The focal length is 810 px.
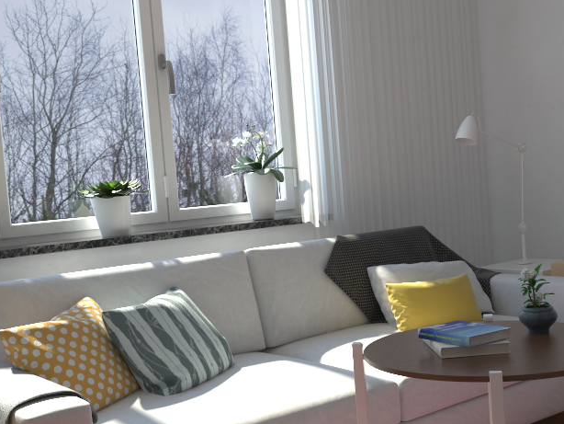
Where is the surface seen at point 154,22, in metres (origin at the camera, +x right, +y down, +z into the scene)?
(-0.56, -0.84, 3.66)

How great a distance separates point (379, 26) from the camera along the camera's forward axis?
160 inches

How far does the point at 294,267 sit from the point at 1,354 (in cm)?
122

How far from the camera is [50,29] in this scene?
11.2 ft

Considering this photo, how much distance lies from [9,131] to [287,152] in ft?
4.46

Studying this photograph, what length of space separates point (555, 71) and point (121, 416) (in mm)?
2988

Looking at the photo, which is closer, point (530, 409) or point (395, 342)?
point (395, 342)

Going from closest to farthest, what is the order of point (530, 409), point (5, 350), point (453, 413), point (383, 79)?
point (5, 350)
point (453, 413)
point (530, 409)
point (383, 79)

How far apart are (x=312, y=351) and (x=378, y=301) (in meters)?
0.50

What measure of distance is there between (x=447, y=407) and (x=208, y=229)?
129 cm

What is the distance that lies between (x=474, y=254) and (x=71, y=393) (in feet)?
9.39

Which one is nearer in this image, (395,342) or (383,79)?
(395,342)

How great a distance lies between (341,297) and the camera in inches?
136

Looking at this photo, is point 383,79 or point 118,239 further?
point 383,79

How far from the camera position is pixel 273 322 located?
128 inches

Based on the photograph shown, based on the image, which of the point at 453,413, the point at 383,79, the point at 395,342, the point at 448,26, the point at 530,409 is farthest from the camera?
the point at 448,26

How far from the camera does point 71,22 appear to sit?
3.47 m

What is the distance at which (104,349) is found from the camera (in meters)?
2.58

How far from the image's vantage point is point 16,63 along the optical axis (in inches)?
131

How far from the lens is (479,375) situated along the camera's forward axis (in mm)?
1654

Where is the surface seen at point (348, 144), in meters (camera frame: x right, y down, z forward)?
(0.32, -0.32, 3.92)

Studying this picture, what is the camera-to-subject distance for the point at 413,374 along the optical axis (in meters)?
1.73

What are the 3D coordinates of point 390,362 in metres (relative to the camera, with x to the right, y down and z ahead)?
(0.25, 0.34, 1.84)
